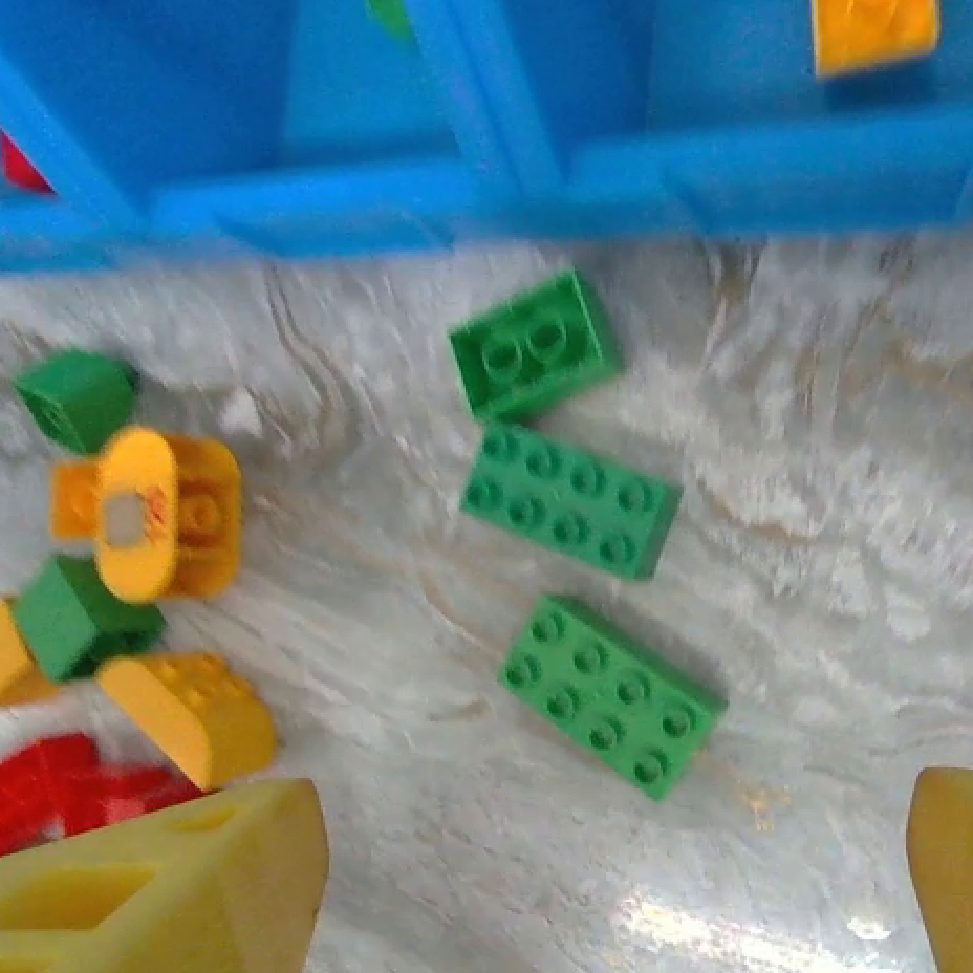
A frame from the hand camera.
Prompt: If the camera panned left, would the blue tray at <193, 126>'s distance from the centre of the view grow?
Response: No.

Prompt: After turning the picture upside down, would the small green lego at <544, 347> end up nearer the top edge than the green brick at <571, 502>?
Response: No.

